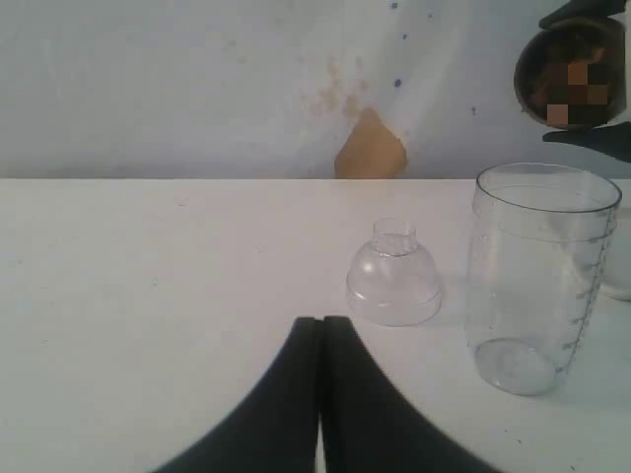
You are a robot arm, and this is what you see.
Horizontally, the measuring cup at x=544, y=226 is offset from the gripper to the right.
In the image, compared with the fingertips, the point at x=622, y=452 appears lower.
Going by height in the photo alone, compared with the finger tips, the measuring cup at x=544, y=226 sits higher.
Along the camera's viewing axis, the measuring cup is 23.8 centimetres out.
